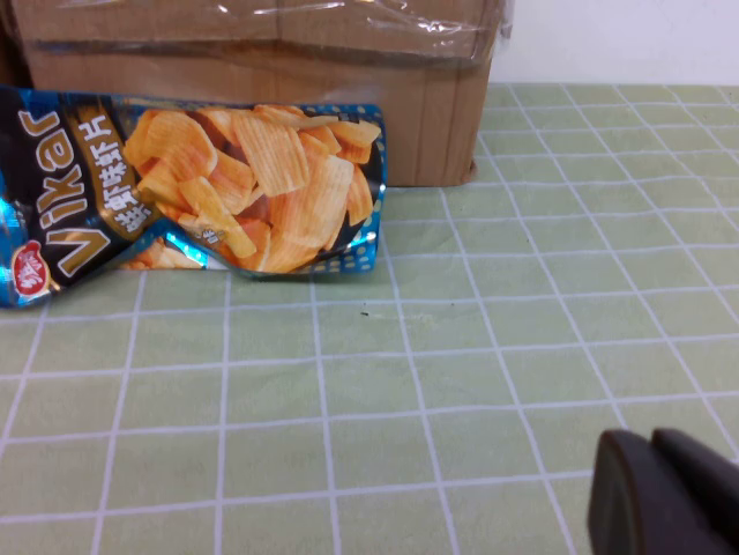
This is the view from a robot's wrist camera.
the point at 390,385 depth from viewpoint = 35 cm
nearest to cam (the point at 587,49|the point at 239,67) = the point at 239,67
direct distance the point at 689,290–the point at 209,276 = 29 cm
